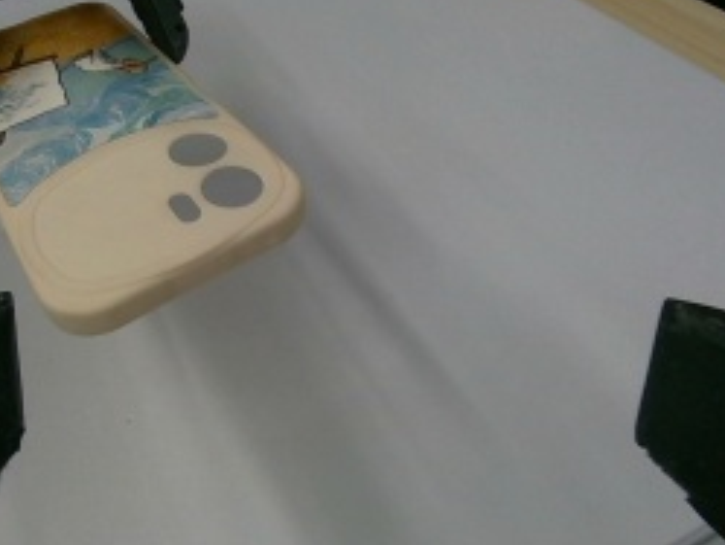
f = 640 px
(1) Estimate depth: the surface at x=505, y=432. Give it in centimeters. Leave out the unit.
Solution: 25.3
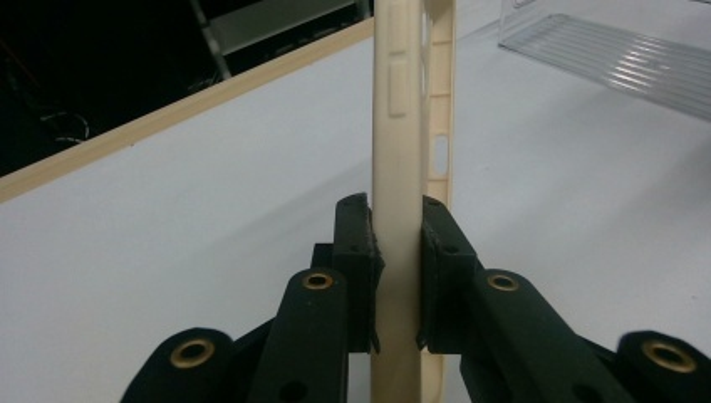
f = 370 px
(2) Estimate depth: the surface at x=217, y=167. Give it in centimeters. Leave out the unit.
Solution: 30.9
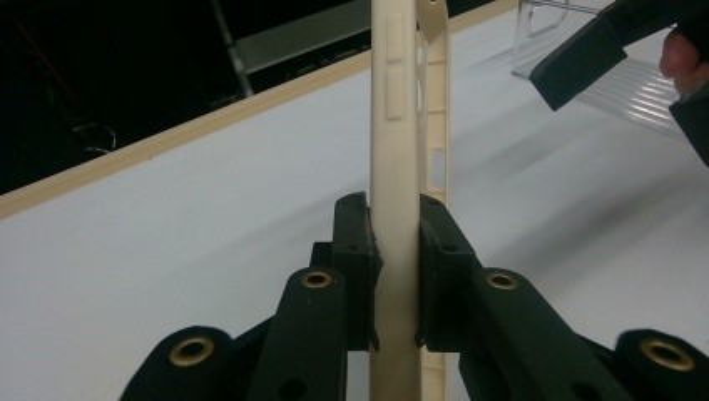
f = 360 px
(3) Estimate depth: the surface at x=168, y=291. Give it in centimeters. Leave out the unit.
Solution: 24.2
